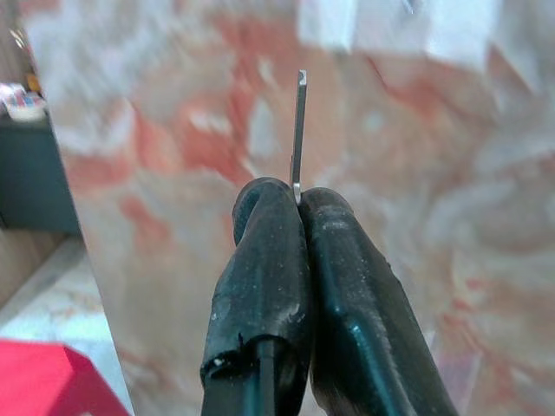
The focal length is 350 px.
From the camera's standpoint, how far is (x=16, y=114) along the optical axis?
34.80 inches

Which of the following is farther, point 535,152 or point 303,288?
point 535,152

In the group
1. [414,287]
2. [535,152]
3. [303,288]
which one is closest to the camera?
[303,288]

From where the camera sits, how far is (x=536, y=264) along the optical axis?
255 mm

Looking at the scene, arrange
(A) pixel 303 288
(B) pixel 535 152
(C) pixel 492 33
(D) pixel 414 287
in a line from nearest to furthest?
1. (A) pixel 303 288
2. (C) pixel 492 33
3. (B) pixel 535 152
4. (D) pixel 414 287

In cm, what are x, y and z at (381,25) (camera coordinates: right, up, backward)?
(5.4, 9.2, -18.0)

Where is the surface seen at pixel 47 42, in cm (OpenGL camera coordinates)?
(-12.5, 8.8, -18.9)

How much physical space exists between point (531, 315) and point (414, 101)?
20.9 cm

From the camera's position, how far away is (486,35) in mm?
182

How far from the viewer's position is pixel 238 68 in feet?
0.634

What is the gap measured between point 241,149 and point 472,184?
0.149 m

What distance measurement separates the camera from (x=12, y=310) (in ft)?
3.398

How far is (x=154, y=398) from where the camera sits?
34.3 cm

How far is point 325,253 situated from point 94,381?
567mm

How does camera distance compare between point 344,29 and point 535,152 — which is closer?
point 344,29

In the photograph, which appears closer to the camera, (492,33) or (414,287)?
(492,33)

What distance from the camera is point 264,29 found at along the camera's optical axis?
18.3 cm

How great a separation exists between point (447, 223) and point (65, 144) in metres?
0.254

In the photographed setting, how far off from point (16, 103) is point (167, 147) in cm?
93.3

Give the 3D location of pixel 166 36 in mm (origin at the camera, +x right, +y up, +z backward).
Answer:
(-59, 89, -186)

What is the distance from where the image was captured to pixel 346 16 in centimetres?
17.9

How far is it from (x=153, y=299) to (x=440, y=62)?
0.258 meters

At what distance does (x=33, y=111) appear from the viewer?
2.915 feet
